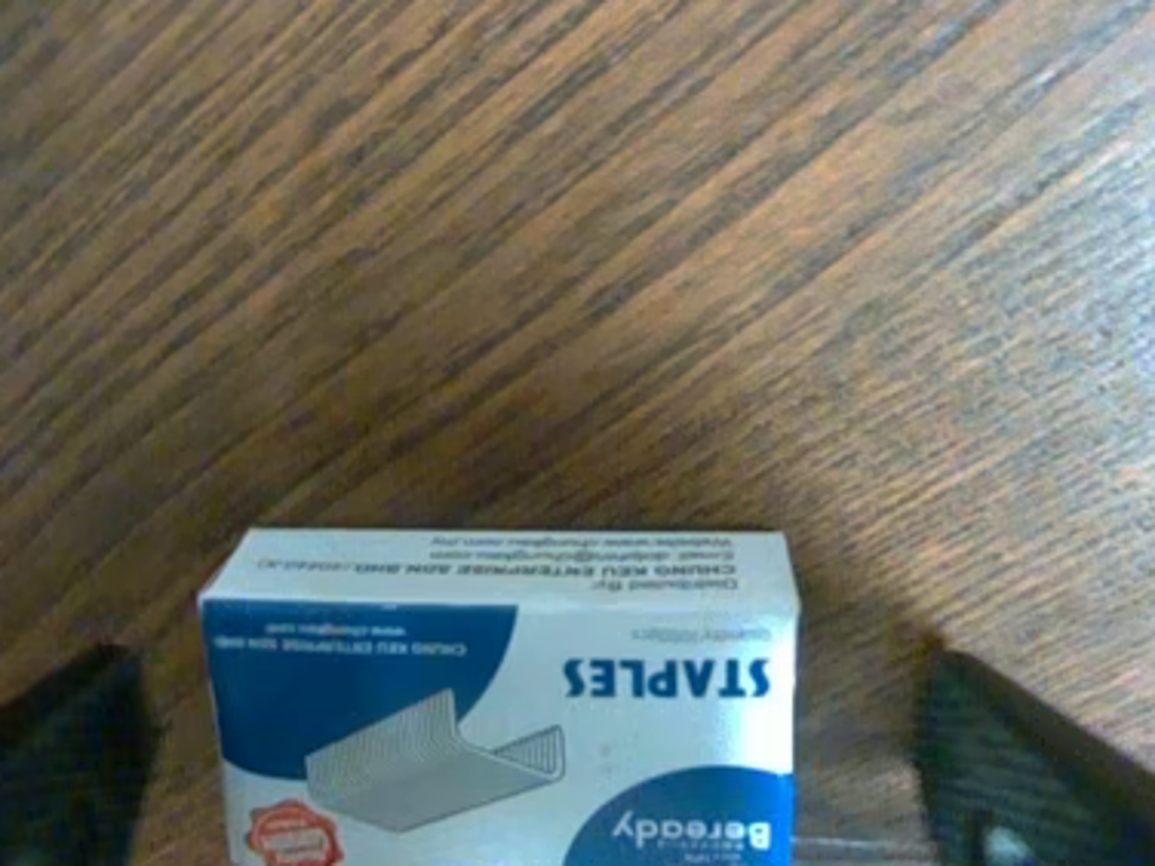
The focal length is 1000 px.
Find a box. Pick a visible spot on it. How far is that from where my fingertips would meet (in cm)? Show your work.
Where the fingertips would meet: at (532, 695), depth ≈ 9.5 cm
Box: at (505, 698), depth ≈ 8.5 cm
Forward = object depth - fingertip depth = 8.5 - 9.5 = -1.0 cm
Right of the fingertips ≈ -0.2 cm
Down from the fingertips ≈ -0.3 cm
Distance = sqrt(forward^2 + right^2 + down^2) = sqrt((-1.0)^2 + (-0.2)^2 + (-0.3)^2) = 1.1 cm
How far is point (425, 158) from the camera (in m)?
0.09
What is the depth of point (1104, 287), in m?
0.08
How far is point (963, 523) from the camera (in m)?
0.09
